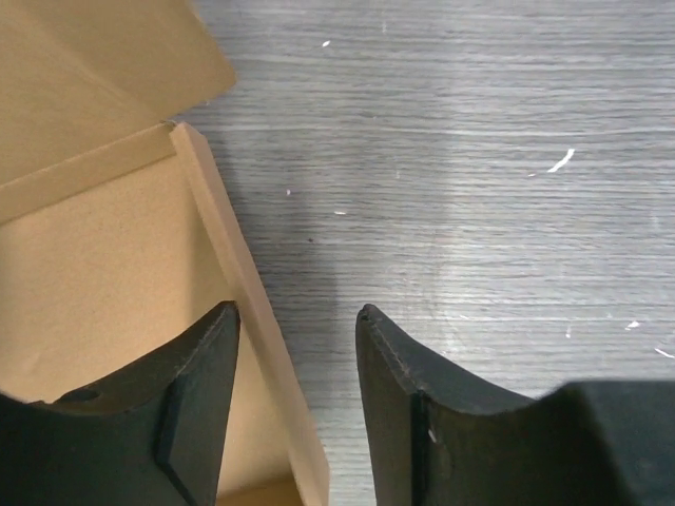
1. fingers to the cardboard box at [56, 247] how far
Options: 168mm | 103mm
103mm
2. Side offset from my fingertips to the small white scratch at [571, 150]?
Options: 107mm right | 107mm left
107mm right
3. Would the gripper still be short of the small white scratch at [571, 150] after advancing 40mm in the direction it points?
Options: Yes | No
Yes
